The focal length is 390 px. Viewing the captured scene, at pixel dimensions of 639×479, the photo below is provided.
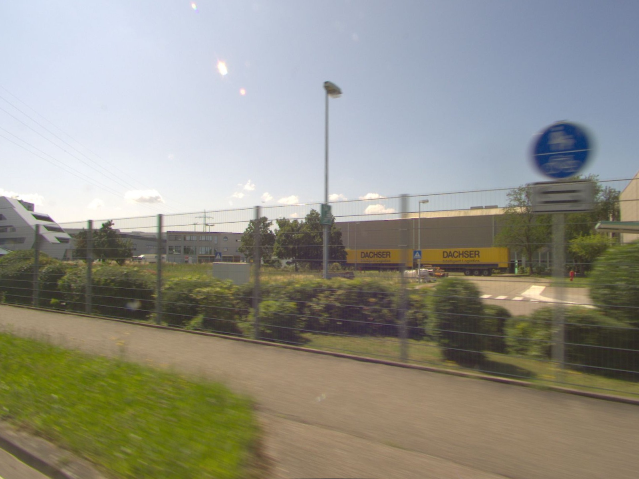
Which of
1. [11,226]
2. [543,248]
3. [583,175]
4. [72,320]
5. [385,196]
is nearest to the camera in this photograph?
[583,175]

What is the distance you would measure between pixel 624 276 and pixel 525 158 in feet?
10.4

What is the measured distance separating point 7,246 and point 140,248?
6224 mm

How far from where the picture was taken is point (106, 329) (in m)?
7.36

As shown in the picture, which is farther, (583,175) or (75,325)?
(75,325)

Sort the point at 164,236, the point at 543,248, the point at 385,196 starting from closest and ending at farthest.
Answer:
the point at 385,196 < the point at 164,236 < the point at 543,248

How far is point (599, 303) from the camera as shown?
6.40 metres

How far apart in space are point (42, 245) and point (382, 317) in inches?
345

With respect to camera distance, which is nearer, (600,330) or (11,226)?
(600,330)

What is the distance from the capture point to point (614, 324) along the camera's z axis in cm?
570

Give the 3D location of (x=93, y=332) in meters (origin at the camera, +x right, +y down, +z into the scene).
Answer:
(-4.08, 1.61, 7.17)

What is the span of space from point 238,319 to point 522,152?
7249 mm

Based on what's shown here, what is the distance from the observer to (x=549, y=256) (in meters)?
65.4

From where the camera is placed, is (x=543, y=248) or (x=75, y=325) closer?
(x=75, y=325)

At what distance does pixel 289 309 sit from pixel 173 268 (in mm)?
2307

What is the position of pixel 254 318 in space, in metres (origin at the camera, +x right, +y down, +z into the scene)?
(-1.30, 1.52, 7.84)

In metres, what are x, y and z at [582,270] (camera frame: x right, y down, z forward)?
(35.21, 3.95, 51.41)

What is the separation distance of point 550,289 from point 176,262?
34.7 meters

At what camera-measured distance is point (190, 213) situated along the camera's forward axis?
731 cm

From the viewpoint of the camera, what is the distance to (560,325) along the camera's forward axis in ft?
19.9

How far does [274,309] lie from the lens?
7.56 metres

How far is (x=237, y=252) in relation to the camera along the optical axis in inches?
256

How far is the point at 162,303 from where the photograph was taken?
7.68 metres
